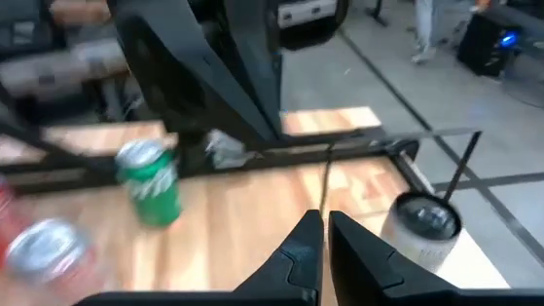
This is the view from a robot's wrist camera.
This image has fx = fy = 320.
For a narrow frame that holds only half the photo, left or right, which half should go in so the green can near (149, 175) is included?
Left
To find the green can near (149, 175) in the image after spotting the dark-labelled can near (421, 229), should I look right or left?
Left
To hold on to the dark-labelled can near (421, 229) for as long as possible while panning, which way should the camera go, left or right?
Right
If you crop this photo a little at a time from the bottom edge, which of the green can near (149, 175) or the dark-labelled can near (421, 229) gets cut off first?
The dark-labelled can
